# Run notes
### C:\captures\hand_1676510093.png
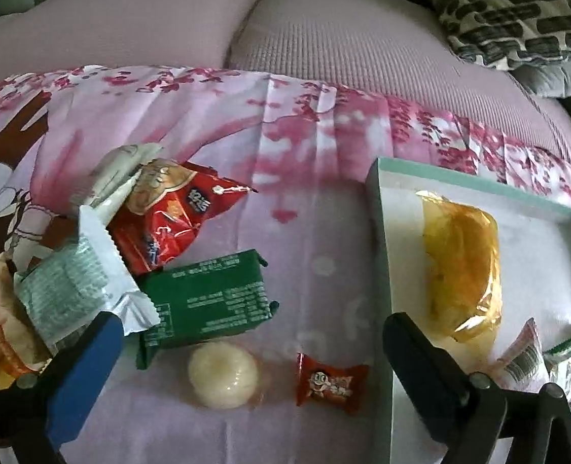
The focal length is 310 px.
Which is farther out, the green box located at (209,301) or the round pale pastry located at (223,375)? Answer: The green box.
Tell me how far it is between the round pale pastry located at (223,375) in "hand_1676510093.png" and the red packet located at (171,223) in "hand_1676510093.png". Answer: 0.085 metres.
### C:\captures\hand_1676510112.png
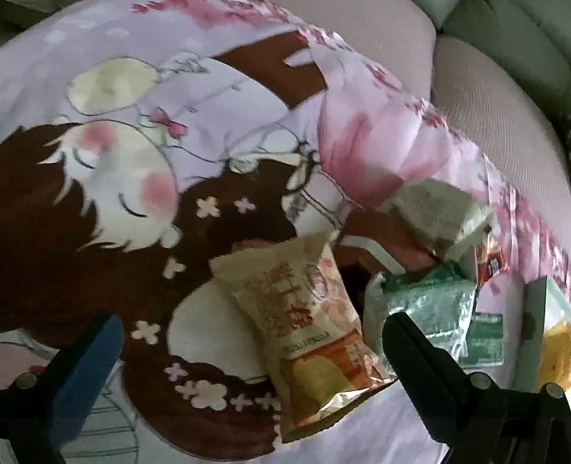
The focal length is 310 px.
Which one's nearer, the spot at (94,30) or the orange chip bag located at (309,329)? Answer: The orange chip bag located at (309,329).
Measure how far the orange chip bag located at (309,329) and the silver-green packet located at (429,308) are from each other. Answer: 0.067 metres.
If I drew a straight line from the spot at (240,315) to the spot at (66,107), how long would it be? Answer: 0.175 metres.
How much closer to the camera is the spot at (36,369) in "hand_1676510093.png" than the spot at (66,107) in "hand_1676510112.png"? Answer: 0.047 metres.
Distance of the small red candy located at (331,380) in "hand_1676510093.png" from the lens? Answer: 0.149 metres.
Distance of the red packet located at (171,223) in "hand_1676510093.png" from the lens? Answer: 0.162 metres.
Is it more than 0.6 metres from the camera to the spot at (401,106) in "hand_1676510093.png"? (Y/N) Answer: N.
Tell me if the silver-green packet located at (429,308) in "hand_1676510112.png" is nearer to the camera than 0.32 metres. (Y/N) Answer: Y.
